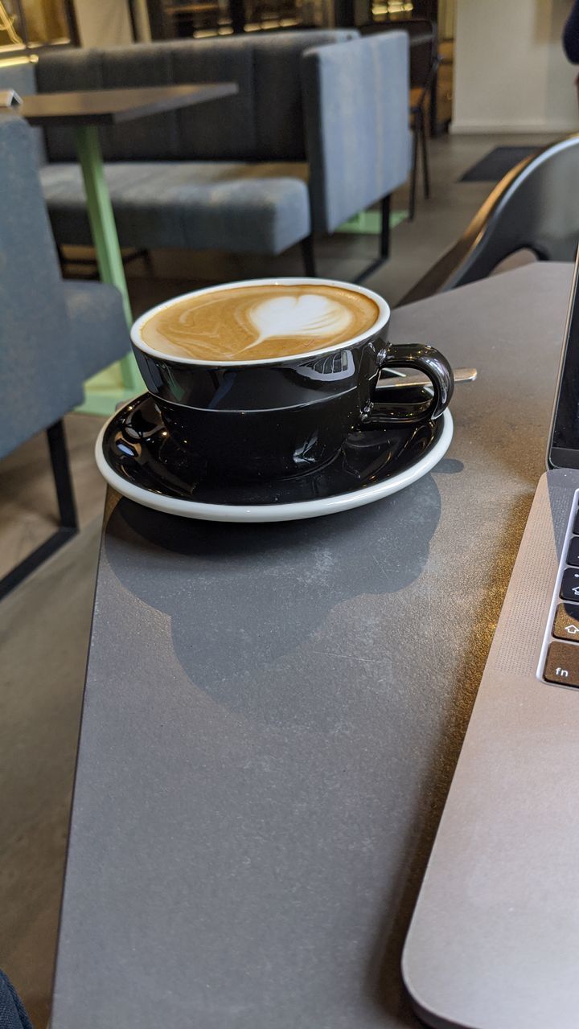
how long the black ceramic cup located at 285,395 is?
11.6 cm.
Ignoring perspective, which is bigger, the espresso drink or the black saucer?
The black saucer.
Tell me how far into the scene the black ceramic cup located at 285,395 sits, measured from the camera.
43.3 cm.
